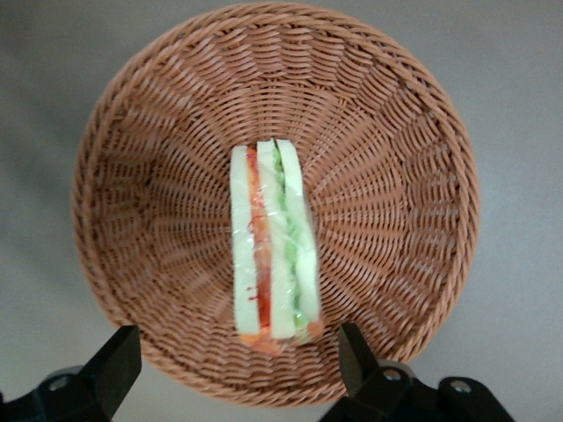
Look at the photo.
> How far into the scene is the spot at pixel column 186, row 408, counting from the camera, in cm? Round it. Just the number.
34
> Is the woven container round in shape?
Yes, it is round.
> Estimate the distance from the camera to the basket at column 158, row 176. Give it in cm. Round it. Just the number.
28
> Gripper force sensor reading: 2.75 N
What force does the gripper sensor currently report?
The gripper force sensor reports 2.75 N.
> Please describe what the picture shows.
The picture shows a wrapped sandwich lying in a round, brown woven basket on a grey surface, with two black gripper fingers visible at the bottom edge.
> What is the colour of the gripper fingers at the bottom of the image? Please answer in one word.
Black
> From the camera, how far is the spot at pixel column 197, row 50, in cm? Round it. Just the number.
24
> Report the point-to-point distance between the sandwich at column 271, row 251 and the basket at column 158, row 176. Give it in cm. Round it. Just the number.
14
